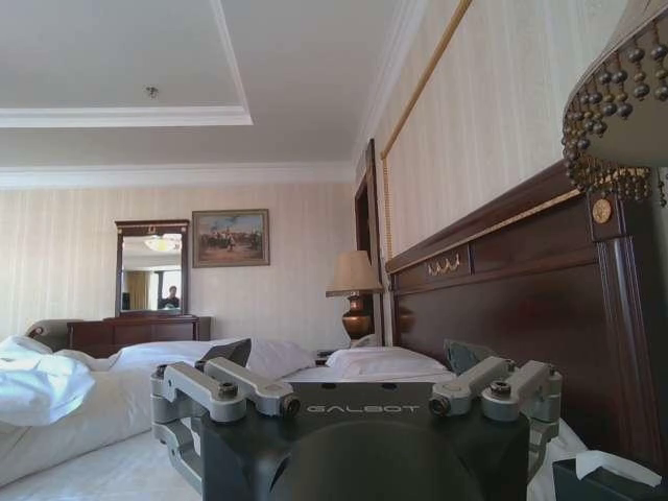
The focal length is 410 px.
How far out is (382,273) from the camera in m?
3.068

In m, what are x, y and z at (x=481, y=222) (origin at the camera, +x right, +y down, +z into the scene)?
(0.467, -0.093, 1.244)

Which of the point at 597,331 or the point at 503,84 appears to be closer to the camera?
the point at 597,331

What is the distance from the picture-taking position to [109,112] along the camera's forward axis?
3.335m

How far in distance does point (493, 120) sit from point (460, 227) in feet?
1.159

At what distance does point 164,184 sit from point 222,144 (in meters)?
0.913

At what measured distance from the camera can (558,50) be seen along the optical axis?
93.7 centimetres

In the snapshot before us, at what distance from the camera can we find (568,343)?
0.872 m

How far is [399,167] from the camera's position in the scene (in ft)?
8.158

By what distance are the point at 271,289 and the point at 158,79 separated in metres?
2.171

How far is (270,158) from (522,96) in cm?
334.8

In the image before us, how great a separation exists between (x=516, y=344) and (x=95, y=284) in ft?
13.625

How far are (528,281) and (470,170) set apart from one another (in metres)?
0.552

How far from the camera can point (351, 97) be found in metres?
3.129

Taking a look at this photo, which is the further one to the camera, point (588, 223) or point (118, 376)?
point (118, 376)

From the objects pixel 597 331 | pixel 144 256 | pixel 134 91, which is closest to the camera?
pixel 597 331

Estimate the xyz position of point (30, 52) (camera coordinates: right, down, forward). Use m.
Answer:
(-1.897, -1.280, 2.583)

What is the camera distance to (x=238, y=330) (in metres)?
4.124

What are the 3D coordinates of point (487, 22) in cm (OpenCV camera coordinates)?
(50.5, -73.3, 128.2)

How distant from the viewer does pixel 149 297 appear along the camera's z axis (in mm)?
4091

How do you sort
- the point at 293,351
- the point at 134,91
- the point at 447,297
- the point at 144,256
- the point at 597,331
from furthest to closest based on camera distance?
the point at 144,256, the point at 134,91, the point at 293,351, the point at 447,297, the point at 597,331

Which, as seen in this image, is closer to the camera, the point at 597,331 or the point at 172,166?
the point at 597,331

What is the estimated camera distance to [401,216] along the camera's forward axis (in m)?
2.449
